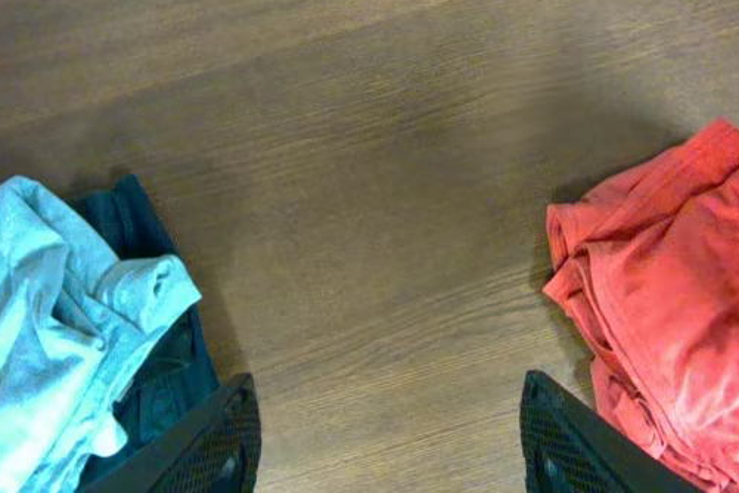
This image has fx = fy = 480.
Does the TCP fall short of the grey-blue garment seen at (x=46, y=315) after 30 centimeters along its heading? No.
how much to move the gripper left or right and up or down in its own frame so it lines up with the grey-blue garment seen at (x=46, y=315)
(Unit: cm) Move the gripper 20.1 centimeters left and 9.4 centimeters down.
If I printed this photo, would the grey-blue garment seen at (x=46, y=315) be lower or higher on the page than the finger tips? The grey-blue garment seen at (x=46, y=315) is higher in the photo.
